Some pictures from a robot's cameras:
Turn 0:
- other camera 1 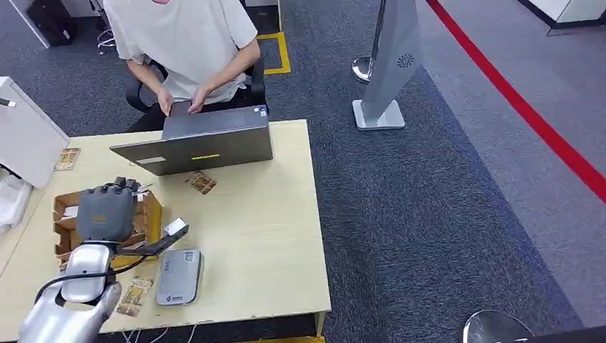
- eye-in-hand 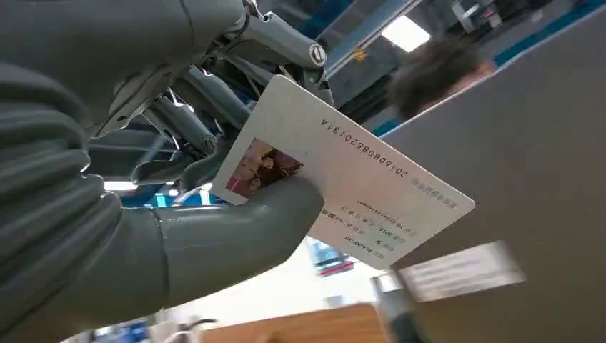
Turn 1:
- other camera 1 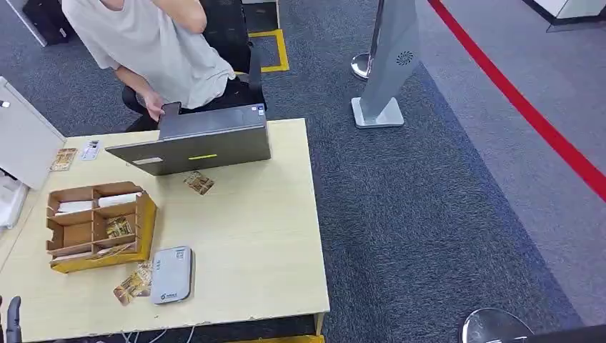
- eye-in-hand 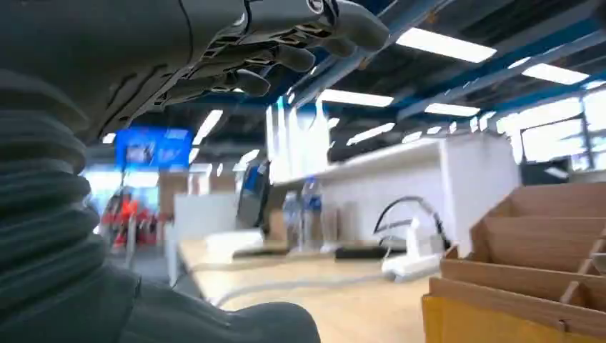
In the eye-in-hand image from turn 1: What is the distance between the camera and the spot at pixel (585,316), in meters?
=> Approximately 0.187 m.
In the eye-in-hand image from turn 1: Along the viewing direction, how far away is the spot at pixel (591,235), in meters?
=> 0.273 m, roughly.
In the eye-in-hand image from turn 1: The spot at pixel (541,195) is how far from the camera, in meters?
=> About 0.338 m from the camera.
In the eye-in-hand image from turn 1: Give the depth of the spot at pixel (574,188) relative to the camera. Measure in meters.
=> Its depth is about 0.310 m.
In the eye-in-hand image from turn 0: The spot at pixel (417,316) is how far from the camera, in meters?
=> Its depth is about 0.226 m.
